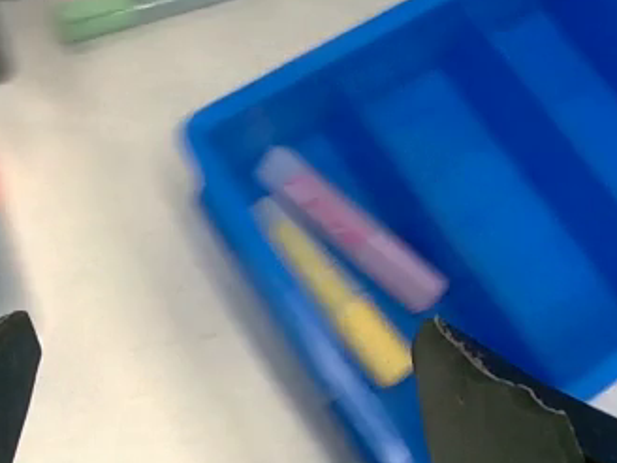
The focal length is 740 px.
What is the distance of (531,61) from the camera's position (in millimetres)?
459

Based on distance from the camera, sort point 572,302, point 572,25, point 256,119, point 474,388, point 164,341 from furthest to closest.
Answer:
point 572,25 → point 572,302 → point 164,341 → point 256,119 → point 474,388

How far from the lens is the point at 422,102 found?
0.44 meters

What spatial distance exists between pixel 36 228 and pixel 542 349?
281mm

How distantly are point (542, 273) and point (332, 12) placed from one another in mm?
202

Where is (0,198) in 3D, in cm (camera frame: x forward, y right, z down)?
(39.9, -17.1, -1.8)

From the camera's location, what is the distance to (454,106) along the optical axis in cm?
44.2

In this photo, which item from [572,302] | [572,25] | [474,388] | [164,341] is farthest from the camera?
[572,25]

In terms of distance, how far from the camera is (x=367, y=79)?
399mm

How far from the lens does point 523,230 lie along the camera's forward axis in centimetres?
42.2

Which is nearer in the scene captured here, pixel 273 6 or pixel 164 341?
pixel 164 341

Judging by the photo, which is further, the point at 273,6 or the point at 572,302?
the point at 273,6

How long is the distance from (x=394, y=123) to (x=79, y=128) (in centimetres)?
18.2

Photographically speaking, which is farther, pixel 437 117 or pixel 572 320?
pixel 437 117

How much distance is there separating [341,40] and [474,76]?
11.3 cm

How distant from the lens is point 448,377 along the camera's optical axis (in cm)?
12.7

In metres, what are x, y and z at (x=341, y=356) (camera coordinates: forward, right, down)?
(0.322, 0.014, 0.055)

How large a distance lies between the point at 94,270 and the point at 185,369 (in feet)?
0.24

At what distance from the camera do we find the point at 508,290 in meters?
0.41

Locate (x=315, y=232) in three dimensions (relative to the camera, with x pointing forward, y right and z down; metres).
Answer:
(0.401, 0.003, 0.001)

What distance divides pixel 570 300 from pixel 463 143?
0.11 m

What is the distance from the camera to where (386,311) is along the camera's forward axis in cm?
39.5

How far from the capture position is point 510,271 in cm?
41.3
